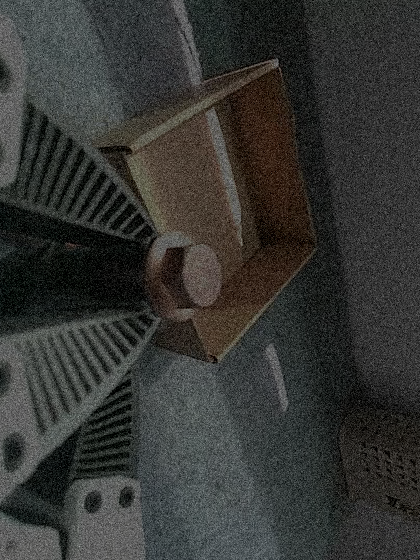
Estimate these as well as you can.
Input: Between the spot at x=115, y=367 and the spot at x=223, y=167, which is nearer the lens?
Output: The spot at x=115, y=367.
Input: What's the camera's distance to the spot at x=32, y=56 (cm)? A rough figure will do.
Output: 25 cm.
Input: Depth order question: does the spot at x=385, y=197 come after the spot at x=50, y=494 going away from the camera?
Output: Yes.
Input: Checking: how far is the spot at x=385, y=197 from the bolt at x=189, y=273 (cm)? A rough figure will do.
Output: 43 cm.
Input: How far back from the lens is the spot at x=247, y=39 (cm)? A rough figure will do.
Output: 38 cm.
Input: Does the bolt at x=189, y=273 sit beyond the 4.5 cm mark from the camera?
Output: Yes.
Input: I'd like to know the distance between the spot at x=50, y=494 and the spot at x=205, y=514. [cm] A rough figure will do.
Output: 34 cm.
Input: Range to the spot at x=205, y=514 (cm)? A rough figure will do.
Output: 41 cm.
